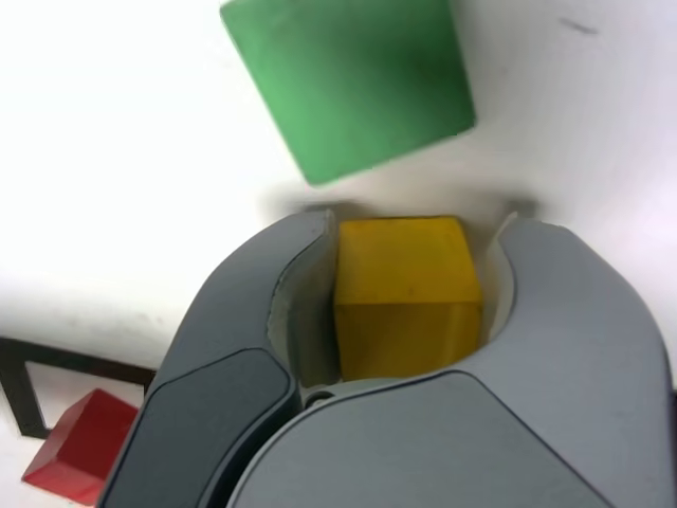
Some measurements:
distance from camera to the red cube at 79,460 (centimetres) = 20.0
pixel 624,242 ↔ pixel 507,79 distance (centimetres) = 7.7
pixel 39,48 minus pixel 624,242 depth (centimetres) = -2.8
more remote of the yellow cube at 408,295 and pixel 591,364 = yellow cube at 408,295
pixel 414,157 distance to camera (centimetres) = 13.2
